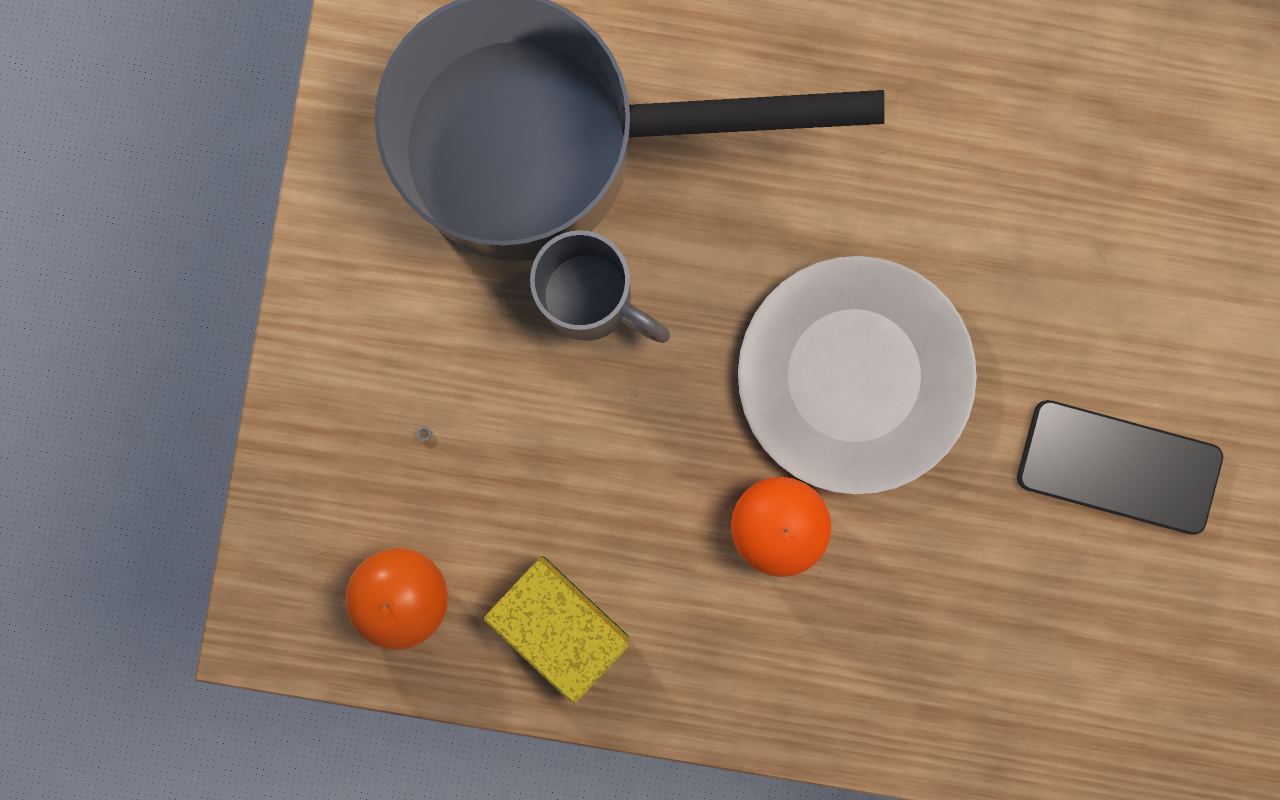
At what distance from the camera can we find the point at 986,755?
0.919 meters

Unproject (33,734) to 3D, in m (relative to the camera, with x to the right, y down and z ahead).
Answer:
(-0.886, 0.488, 1.837)

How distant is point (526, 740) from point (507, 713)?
0.956 meters

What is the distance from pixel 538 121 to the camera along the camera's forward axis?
0.927 m

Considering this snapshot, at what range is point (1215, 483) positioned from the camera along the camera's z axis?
3.006ft

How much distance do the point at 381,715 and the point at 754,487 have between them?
1.130 metres

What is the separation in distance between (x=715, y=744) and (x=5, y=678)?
1.354 m

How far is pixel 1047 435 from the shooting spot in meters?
0.917

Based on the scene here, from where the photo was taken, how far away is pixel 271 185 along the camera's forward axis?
1.857m

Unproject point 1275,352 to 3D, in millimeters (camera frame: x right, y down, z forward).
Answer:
(468, -35, 927)

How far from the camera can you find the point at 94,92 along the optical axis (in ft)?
6.103

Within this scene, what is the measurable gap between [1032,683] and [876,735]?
12.0 centimetres

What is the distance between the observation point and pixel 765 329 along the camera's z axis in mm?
914

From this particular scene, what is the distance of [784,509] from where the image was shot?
86.1 centimetres
